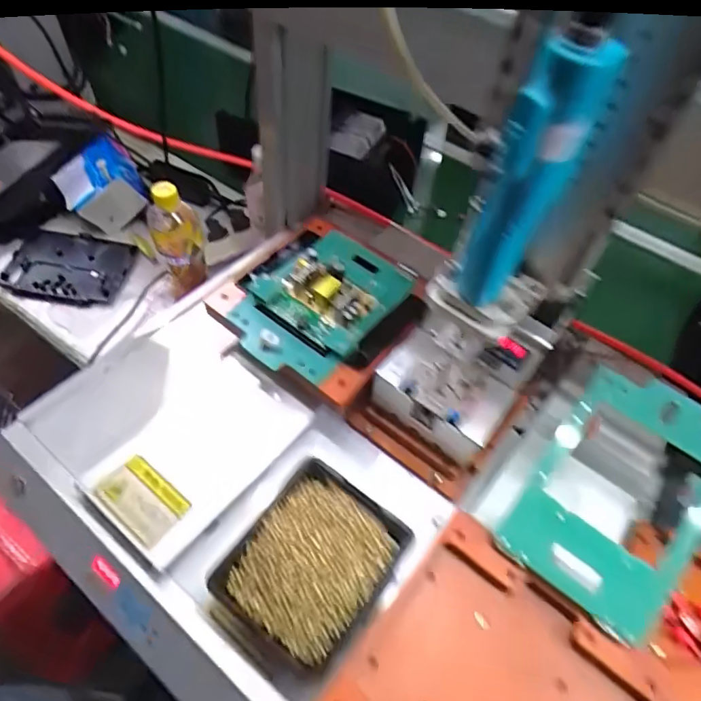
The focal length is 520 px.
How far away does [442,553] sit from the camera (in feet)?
1.453

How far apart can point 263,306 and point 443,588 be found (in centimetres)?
32.3

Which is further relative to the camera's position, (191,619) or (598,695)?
(191,619)

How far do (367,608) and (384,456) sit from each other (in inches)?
6.48

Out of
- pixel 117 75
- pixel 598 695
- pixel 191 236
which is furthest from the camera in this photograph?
pixel 117 75

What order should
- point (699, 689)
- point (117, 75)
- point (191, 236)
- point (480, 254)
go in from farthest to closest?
point (117, 75) > point (191, 236) > point (699, 689) > point (480, 254)

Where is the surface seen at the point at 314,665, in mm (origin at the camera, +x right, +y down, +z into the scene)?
(-28, 247, 408)

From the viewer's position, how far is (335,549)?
433mm

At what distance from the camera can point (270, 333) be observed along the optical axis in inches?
20.64

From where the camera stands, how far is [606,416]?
53.8 cm

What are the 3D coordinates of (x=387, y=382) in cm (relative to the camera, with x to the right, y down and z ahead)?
(3.6, 3.2, 51.3)

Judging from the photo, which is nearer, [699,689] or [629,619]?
[629,619]

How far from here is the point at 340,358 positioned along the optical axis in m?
0.532

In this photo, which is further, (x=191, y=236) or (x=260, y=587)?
(x=191, y=236)

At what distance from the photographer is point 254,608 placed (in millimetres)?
418

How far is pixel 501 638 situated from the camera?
1.358ft

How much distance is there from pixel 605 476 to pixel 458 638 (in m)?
0.225

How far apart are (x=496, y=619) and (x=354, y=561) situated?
0.123 m

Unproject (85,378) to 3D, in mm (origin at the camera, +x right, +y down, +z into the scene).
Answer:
(-358, 38, 704)

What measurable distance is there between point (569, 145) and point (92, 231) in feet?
2.752

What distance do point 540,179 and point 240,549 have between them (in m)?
0.368

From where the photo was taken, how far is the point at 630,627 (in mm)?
399

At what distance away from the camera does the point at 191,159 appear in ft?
3.280
